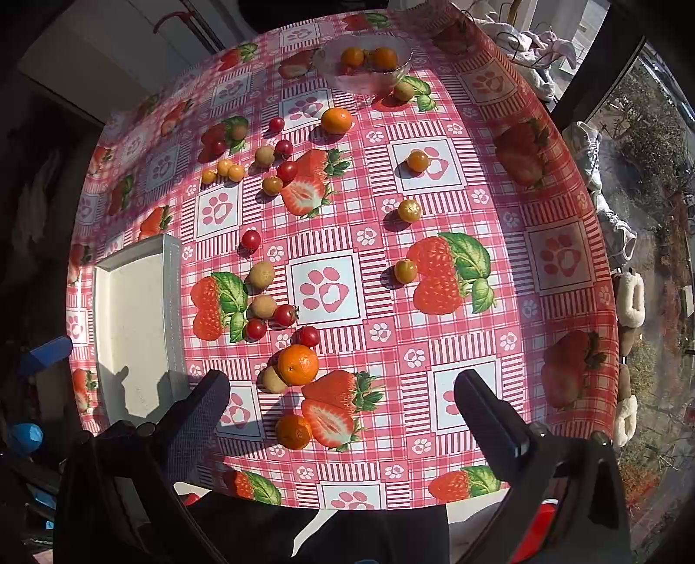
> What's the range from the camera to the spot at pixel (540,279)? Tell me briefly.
0.222 m from the camera.
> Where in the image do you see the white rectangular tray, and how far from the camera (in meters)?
(130,321), 0.316 m
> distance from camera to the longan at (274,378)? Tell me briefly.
0.246 m, roughly.
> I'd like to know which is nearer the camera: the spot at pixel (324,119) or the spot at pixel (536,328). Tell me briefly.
The spot at pixel (536,328) is nearer the lens.
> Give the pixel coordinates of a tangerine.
(298,365)
